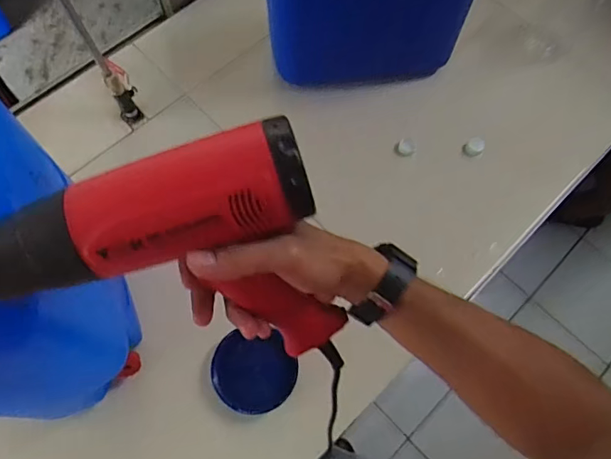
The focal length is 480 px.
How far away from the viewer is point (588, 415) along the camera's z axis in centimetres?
34.0

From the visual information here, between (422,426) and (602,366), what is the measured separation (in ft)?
2.088

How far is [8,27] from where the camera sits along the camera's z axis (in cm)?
217.3

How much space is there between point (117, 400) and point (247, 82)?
615 millimetres

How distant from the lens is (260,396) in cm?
67.3

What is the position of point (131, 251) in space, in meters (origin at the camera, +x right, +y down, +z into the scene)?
(-0.107, 0.014, 0.297)

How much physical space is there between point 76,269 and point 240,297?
0.114m

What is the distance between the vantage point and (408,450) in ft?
4.591

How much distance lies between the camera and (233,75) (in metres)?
0.953

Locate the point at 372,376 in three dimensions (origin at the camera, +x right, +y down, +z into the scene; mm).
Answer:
(98, 215, 702)

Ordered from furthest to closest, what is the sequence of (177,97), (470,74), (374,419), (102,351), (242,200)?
(374,419) > (470,74) > (177,97) > (102,351) > (242,200)

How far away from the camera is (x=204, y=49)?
94.5 centimetres

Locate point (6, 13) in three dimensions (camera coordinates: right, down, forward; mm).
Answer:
(-1355, -977, 2213)

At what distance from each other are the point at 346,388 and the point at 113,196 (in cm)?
51.1

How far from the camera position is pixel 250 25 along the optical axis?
938mm

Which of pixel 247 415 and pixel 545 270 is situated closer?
pixel 247 415

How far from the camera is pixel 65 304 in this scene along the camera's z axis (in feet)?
1.672

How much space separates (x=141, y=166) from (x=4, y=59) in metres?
2.294

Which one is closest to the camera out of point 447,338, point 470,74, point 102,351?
point 447,338

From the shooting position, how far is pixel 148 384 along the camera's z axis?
0.681 meters

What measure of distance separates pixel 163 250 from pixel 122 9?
2273 millimetres

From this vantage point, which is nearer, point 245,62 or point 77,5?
point 245,62

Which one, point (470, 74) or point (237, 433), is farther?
point (470, 74)
